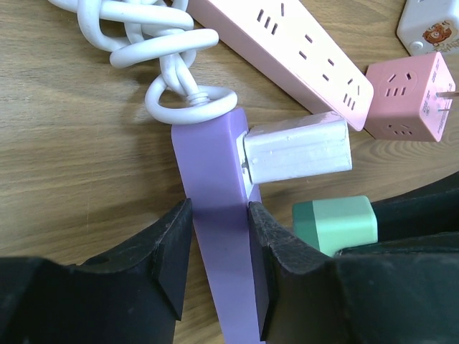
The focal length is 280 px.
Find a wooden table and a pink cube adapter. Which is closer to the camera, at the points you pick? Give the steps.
Wooden table: at (72, 144), depth: about 14.7 cm
Pink cube adapter: at (405, 99), depth: about 23.5 cm
Compare the depths: 14.7 < 23.5
Closer: wooden table
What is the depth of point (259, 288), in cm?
9.5
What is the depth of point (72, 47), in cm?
14.2
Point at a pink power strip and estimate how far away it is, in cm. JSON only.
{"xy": [287, 46], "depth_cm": 18.0}
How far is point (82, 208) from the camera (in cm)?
15.3
